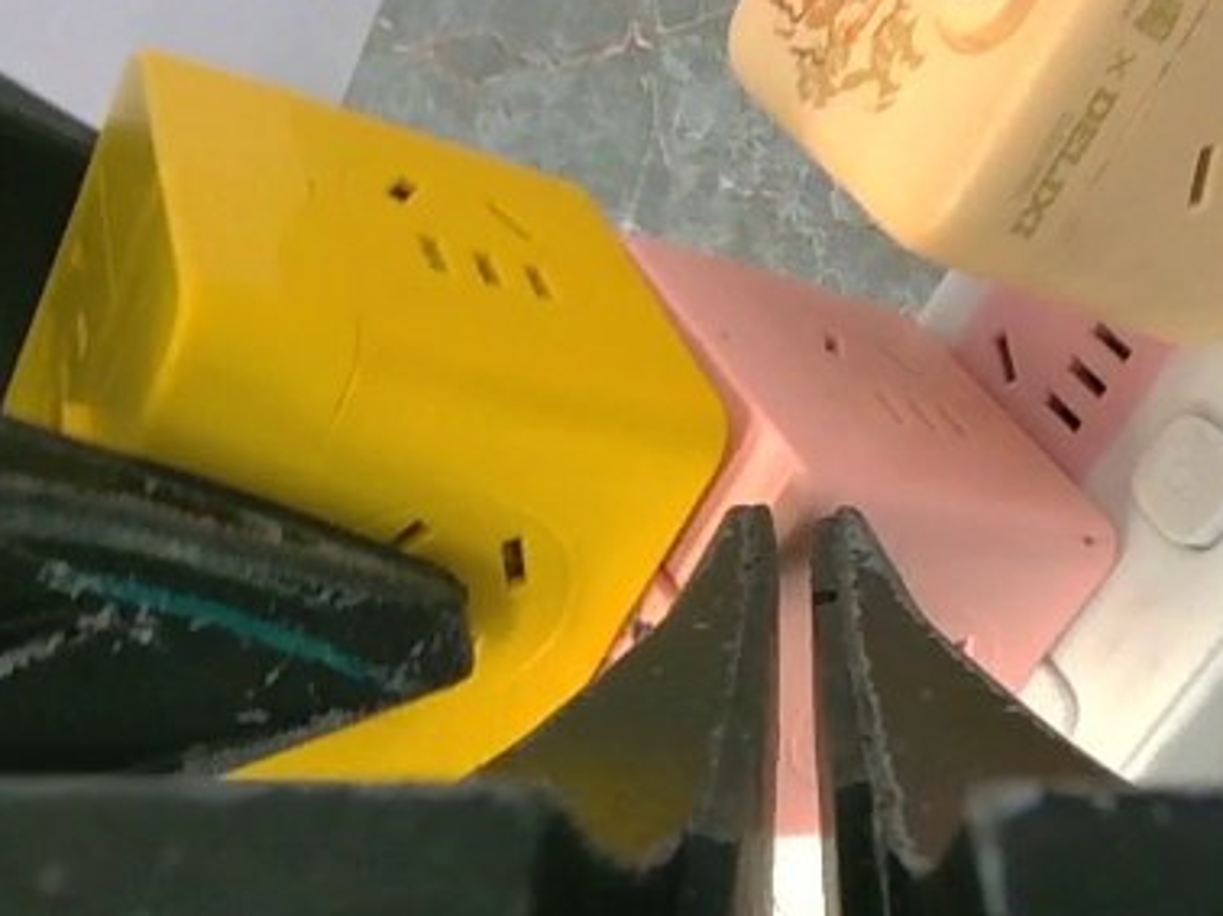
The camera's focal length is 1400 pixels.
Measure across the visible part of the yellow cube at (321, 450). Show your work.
True size ≈ 7.9 cm
Edges: (24, 347), (657, 566)
Apparent size = √((657 − 24)² + (566 − 347)²) = 670 px
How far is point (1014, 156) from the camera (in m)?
0.14
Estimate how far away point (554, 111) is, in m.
0.39
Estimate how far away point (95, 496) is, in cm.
11.4
